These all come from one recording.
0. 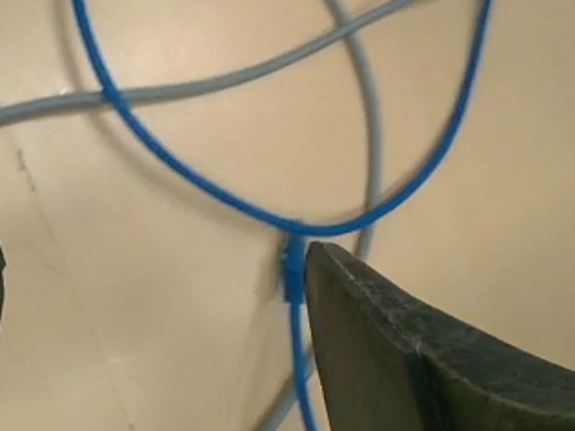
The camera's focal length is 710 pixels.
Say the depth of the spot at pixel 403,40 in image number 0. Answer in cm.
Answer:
42.8 cm
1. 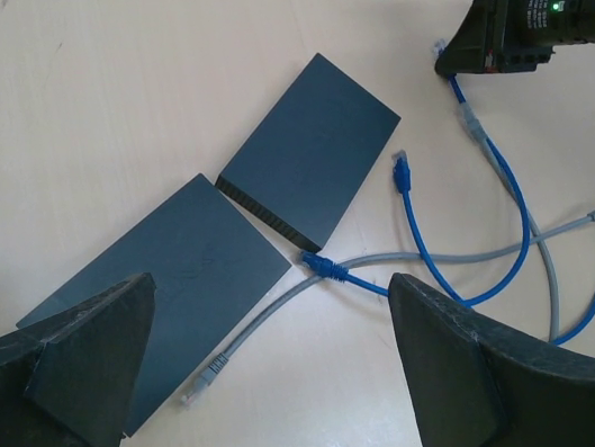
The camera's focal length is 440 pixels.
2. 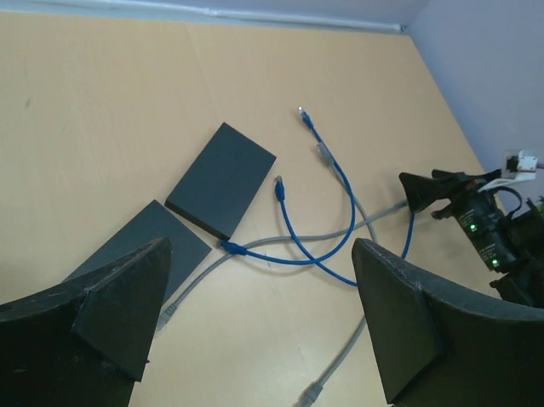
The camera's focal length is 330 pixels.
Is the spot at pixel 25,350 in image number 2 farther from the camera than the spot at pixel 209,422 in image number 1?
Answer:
nope
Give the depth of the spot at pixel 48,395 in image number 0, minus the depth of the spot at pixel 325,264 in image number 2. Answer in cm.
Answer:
-20.5 cm
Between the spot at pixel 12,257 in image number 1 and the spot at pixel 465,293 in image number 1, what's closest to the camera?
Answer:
the spot at pixel 12,257 in image number 1
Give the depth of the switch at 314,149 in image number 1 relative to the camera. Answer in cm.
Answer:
36.9 cm
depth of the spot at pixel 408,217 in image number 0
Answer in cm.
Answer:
42.4 cm
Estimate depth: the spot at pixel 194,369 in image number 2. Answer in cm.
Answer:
39.1 cm
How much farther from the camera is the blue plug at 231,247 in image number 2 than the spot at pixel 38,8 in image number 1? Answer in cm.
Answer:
9.9 cm
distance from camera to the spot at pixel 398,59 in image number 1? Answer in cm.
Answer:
46.7 cm
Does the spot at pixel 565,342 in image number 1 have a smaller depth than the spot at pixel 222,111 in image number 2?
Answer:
yep
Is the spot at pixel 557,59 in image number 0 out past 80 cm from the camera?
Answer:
nope
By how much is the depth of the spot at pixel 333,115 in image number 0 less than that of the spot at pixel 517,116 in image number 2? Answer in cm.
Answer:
31.1 cm
